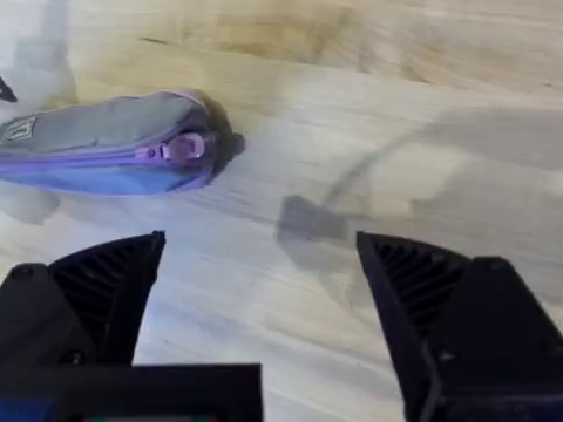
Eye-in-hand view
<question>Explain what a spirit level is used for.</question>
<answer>A spirit level is used to check whether a surface is perfectly horizontal or vertical.</answer>
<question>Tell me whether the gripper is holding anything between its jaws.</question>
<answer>No, nothing is held.</answer>
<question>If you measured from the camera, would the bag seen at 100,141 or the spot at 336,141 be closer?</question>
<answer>bag seen at 100,141</answer>
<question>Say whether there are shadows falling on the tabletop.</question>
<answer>Yes, several soft shadows fall across the tabletop.</answer>
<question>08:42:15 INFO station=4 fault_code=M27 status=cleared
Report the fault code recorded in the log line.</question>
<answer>M27</answer>
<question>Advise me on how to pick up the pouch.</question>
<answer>Grip it gently across its narrow middle so the soft fabric and whatever may be inside aren't crushed.</answer>
